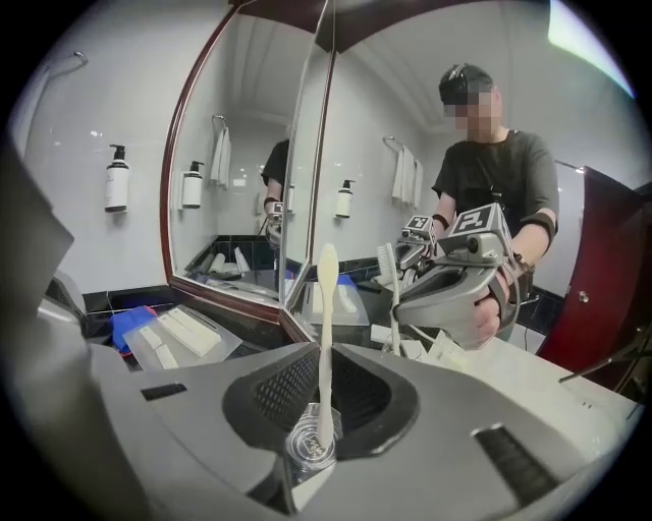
**Is the spot at pixel (416, 239) or the spot at pixel (265, 345) the nearer one?**
The spot at pixel (265, 345).

**From this vantage point, how far off is the spot at pixel (365, 136)?**
Approx. 25.4 inches.

**The spot at pixel (340, 139) vs the spot at pixel (376, 258): is the first one farther from the camera?**
No.

